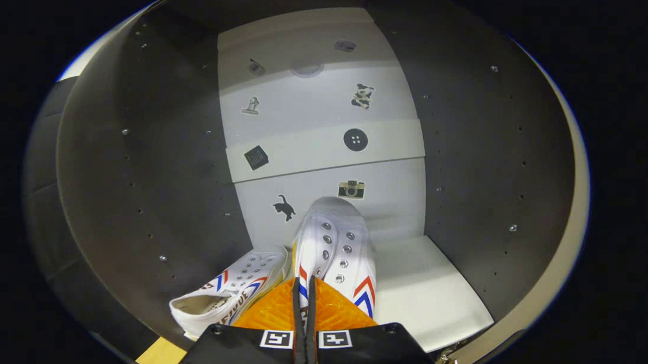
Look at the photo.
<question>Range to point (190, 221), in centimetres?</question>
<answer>Maybe 19.5 cm.</answer>
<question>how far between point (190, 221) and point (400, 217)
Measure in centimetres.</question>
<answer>They're about 32.2 cm apart.</answer>
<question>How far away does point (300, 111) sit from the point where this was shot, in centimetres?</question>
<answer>Close to 29.8 cm.</answer>
